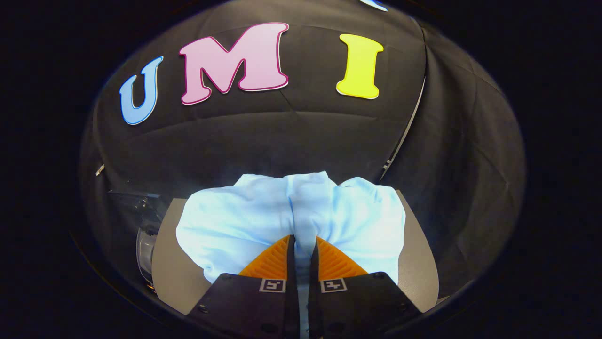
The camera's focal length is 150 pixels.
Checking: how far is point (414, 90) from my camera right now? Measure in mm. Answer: ~410 mm.
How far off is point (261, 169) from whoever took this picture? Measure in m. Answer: ~0.597 m.
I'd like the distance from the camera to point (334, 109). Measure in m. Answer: ~0.465 m.
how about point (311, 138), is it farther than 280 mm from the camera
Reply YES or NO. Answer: YES.
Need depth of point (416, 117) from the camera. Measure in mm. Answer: ~512 mm.
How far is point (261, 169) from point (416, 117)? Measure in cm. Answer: ~73.4 cm.
